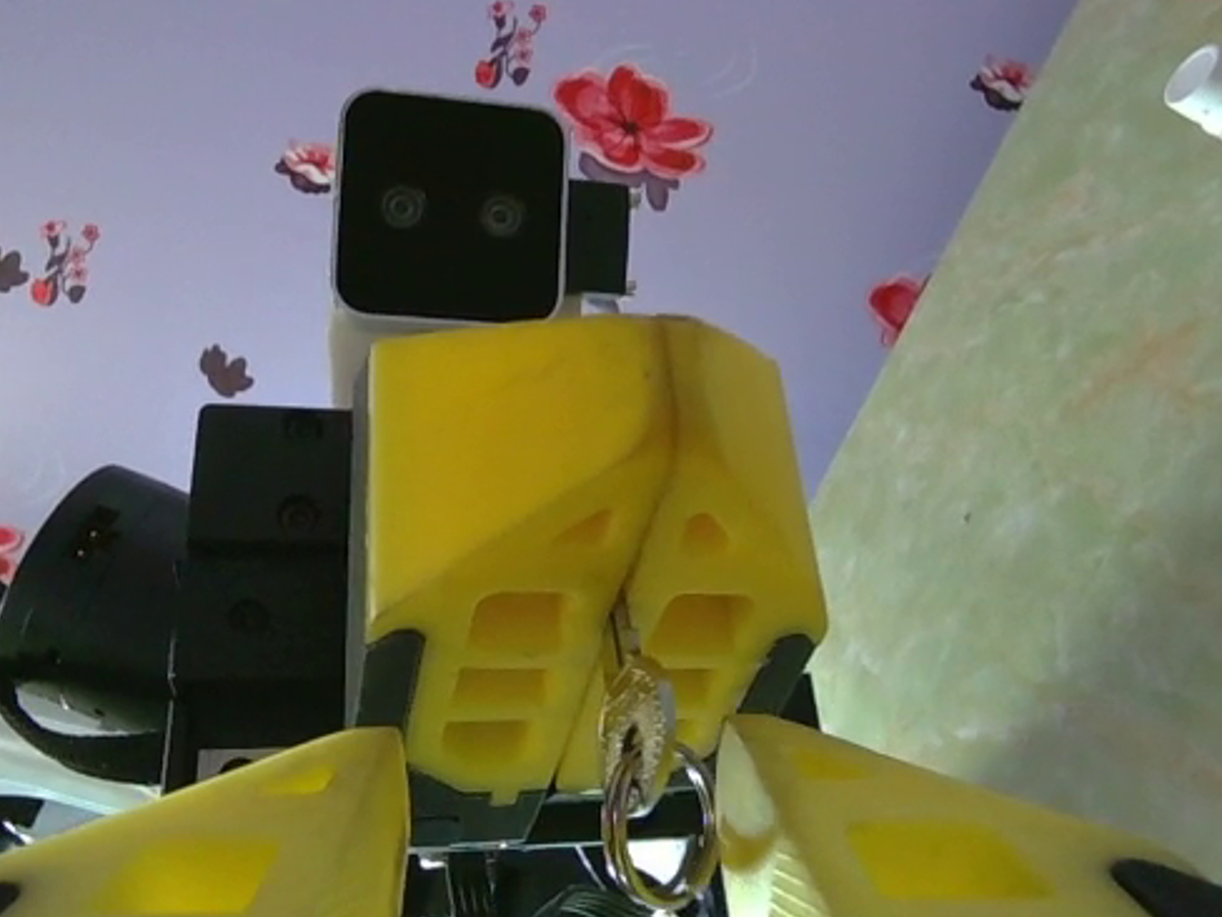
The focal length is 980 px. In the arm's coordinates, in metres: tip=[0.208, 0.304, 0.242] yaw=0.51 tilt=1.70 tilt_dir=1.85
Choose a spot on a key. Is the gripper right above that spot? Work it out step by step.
Key: at (629, 747)
Going straight down, the gripper lands at: (561, 767)
Gap right in the image ≈ 0.003 m
Gap up in the image ≈ 0.005 m
Image right, in the arm's axes = (cos(yaw), sin(yaw)) = (cos(0.51), sin(0.51)) = (0.873, 0.488)
Image up, in the arm's axes = (-sin(yaw), cos(yaw)) = (-0.488, 0.873)
Move = gap right × image right + gap up × image up = 0.003 × (0.873, 0.488) + 0.005 × (-0.488, 0.873) = (0.000, 0.006) m
Target = tip + move = (0.208, 0.304) + (0.000, 0.006) = (0.208, 0.310) m
Length of the move = √(0.000² + 0.006²) = 0.006 m
Lined up (within 0.02 m)? 0.006 < 0.02, so yes
